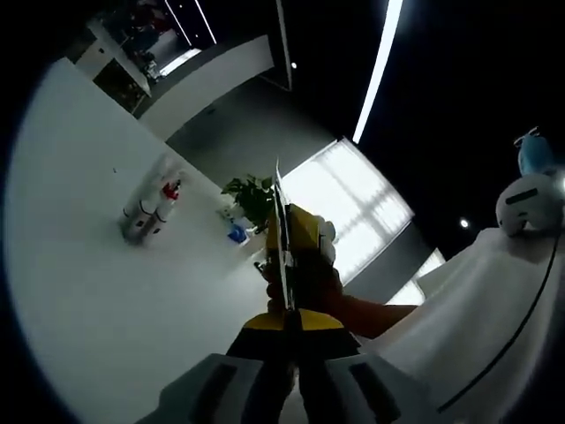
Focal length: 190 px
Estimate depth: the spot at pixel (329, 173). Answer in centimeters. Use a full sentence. Measured from the camera, the spot at pixel (329, 173) is 264.0 centimeters away.
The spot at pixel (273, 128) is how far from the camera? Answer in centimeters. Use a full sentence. In camera coordinates, the spot at pixel (273, 128) has a depth of 275.4 centimeters.
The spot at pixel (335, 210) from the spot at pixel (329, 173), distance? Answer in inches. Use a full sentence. The actual distance between the spot at pixel (335, 210) and the spot at pixel (329, 173) is close to 22.2 inches.
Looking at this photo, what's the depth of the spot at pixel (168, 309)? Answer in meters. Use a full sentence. The spot at pixel (168, 309) appears at a camera distance of 0.257 meters.
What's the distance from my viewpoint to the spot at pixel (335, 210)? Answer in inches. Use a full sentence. The spot at pixel (335, 210) appears at a camera distance of 100.6 inches.
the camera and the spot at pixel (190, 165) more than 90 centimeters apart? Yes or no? yes
